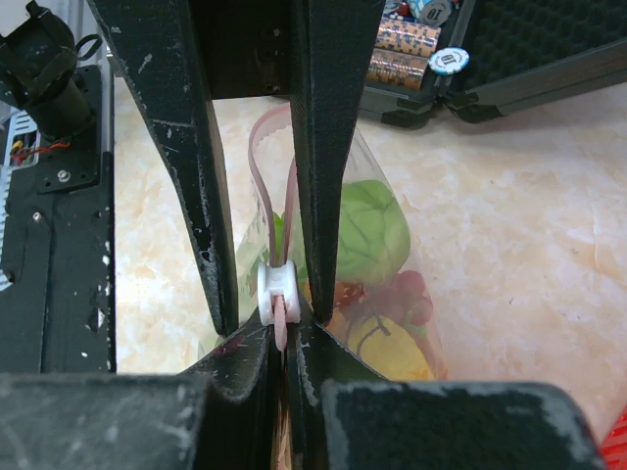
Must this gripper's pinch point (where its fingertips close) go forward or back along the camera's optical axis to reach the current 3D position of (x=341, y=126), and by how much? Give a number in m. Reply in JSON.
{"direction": "back", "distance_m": 0.060}

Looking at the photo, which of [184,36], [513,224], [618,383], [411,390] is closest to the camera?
[411,390]

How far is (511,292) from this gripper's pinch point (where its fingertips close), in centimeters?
30.9

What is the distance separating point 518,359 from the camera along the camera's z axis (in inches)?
14.26

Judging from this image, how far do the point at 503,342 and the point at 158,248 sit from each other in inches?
13.29

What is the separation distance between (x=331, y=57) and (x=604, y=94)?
0.546 m

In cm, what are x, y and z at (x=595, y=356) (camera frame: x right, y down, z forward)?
(23.5, 10.2, 36.0)

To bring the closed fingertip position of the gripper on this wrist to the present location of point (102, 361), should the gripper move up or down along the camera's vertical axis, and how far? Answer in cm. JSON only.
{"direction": "down", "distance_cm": 9.3}

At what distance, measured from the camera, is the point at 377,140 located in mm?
480

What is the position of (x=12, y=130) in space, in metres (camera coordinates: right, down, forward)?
(-0.379, -0.131, 0.513)

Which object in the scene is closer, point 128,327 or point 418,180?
point 128,327

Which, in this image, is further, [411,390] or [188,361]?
[188,361]

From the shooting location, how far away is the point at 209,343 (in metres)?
0.379

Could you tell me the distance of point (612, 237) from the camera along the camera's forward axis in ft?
1.352

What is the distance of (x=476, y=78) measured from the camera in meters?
0.440

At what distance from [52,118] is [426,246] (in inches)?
17.03

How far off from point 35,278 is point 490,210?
0.461 metres

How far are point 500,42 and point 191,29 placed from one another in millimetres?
460

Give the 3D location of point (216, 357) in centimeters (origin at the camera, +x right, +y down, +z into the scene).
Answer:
(-2.0, 2.5, 8.6)

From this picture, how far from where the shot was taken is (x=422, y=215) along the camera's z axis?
1.417 feet

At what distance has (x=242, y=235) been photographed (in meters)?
0.427

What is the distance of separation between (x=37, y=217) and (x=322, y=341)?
45.9 cm

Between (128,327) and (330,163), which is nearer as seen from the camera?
(330,163)

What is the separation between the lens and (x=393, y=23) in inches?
18.52

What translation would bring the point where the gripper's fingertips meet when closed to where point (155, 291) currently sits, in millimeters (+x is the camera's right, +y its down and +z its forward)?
(-144, 33, 258)

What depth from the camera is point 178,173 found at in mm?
89

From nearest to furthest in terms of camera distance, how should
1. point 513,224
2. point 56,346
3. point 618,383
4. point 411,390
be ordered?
point 411,390
point 618,383
point 56,346
point 513,224
